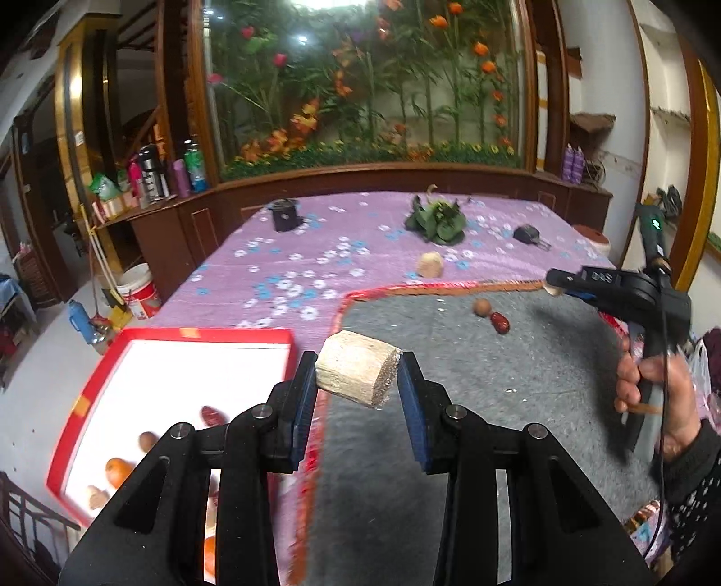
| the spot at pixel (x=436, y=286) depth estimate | 0.374 m. |
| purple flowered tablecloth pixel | (x=289, y=271) |
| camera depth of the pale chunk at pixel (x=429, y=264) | 0.397 m. |
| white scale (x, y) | Not in the image. |
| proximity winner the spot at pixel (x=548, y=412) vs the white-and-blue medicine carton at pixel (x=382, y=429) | Not in this picture. |
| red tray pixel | (x=180, y=336) |
